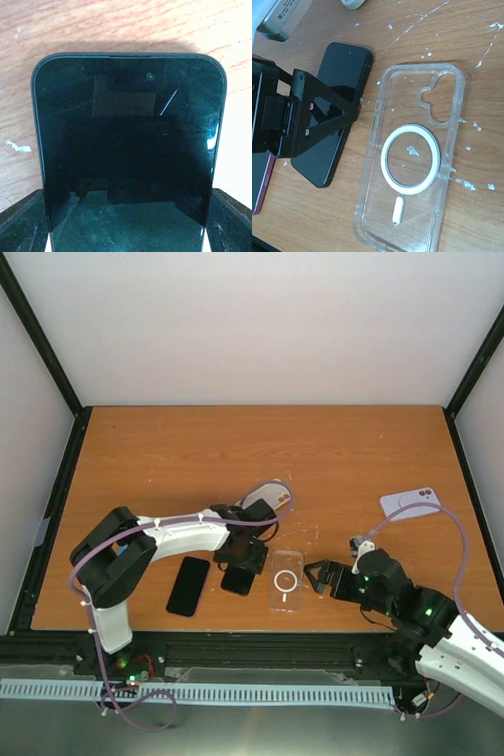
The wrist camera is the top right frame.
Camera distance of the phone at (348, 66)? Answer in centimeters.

28.3 cm

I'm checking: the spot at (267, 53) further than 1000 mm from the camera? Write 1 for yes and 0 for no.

0

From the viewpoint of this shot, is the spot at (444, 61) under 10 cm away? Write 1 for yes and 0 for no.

0

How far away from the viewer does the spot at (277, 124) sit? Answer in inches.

8.2 in

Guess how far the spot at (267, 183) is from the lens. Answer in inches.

14.0 in

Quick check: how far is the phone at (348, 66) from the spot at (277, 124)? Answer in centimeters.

10.5 cm

